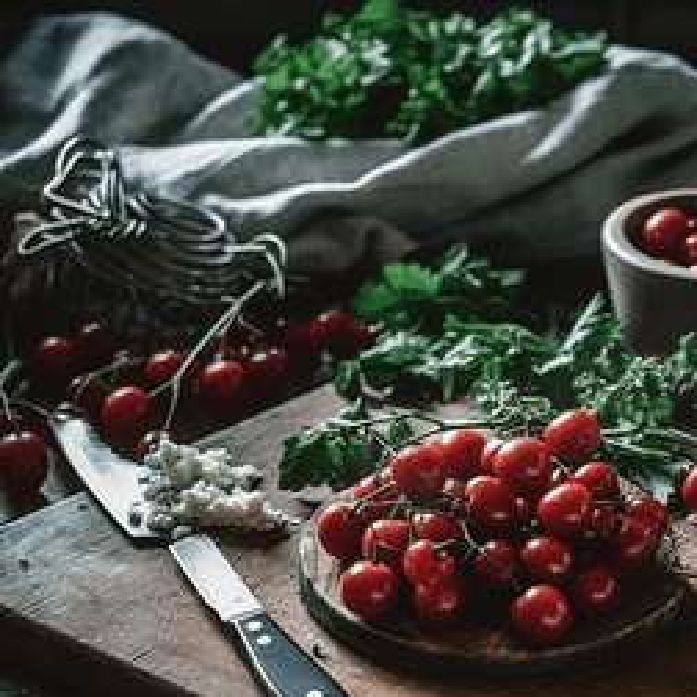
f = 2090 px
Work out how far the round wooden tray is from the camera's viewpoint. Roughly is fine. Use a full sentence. Along the camera's viewing axis, the round wooden tray is 87 centimeters out.
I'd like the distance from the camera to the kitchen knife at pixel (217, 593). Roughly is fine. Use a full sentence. From the viewpoint of this photo, the kitchen knife at pixel (217, 593) is 89 centimeters away.
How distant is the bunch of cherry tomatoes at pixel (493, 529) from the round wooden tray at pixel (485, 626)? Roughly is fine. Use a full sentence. The vector from the round wooden tray at pixel (485, 626) to the bunch of cherry tomatoes at pixel (493, 529) has a length of 4 centimeters.
